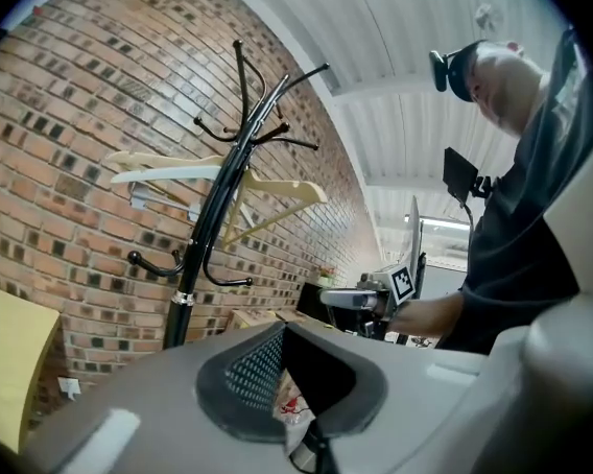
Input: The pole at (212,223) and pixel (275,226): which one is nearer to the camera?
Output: the pole at (212,223)
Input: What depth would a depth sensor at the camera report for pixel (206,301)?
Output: 22.7 inches
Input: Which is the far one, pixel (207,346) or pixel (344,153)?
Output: pixel (344,153)
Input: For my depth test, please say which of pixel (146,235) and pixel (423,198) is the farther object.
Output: pixel (423,198)
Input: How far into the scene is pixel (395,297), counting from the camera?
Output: 9.9 inches
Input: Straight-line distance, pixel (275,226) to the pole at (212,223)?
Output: 22.4 inches
